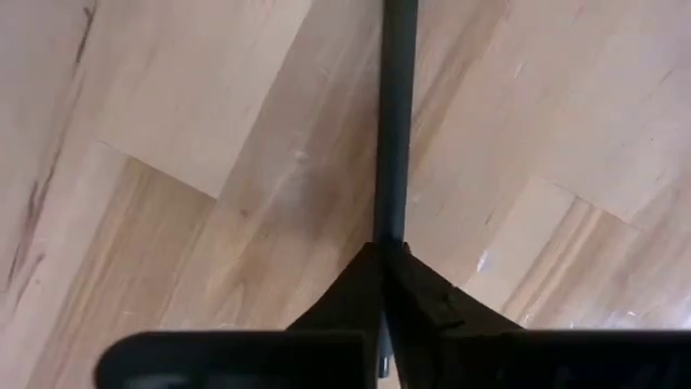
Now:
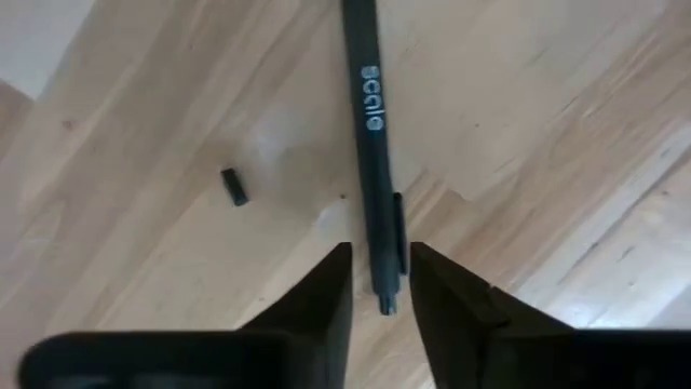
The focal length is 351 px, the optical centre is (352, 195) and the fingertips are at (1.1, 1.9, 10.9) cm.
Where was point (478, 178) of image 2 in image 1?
[638, 194]
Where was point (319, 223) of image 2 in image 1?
[480, 265]
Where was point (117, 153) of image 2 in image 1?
[288, 234]
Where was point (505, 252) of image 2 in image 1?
[676, 267]
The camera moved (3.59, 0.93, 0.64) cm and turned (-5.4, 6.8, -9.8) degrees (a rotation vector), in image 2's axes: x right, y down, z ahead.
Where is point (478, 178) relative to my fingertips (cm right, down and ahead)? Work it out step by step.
In image 1: (638, 194)
Lens distortion: small
With the camera's turn undone = (638, 194) rotated by (5.4, -6.8, 9.8) degrees = (573, 204)
Disparity in x = 573 - 478 = 95 px
Pixels from centre = 573 - 352 = 221 px
Depth = (focal length × move right - pixels from centre × move ahead) / disparity = (351 × 3.59 - 221 × 0.64) / 95 = (1260.09 - 141.44) / 95 = 1118.65 / 95 = 11.8 cm
Right of the camera = (x - centre x) × depth / focal length = (478 - 352) × 11.8 / 351 = 4.2 cm
Down from the camera = (y - centre y) × depth / focal length = (178 - 195) × 11.8 / 351 = -0.6 cm
From the fingertips = (right, down, depth) - fingertips = (4.2, -0.6, 11.8) - (1.1, 1.9, 10.9) = (3.1, -2.5, 0.9) cm
Between the fingers? no
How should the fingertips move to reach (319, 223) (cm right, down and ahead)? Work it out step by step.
In image 1: (480, 265)
Lens distortion: small
With the camera's turn undone = (480, 265) rotated by (5.4, -6.8, 9.8) degrees = (423, 246)
Disparity in x = 423 - 319 = 104 px
Pixels from centre = 423 - 352 = 71 px
Depth = (focal length × move right - pixels from centre × move ahead) / disparity = (351 × 3.59 - 71 × 0.64) / 104 = (1260.09 - 45.44) / 104 = 1214.65 / 104 = 11.7 cm
Right of the camera = (x - centre x) × depth / focal length = (319 - 352) × 11.7 / 351 = -1.1 cm
Down from the camera = (y - centre y) × depth / focal length = (223 - 195) × 11.7 / 351 = 0.9 cm
From the fingertips = (right, down, depth) - fingertips = (-1.1, 0.9, 11.7) - (1.1, 1.9, 10.9) = (-2.2, -1.0, 0.8) cm
Between the fingers? maybe
